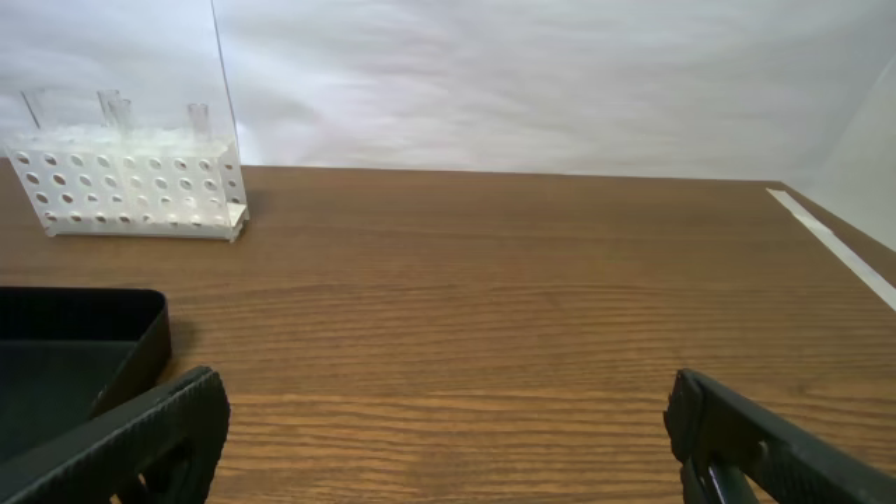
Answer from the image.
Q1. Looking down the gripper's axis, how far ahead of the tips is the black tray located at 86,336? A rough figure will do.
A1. 154 mm

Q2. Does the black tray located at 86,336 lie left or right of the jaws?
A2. left

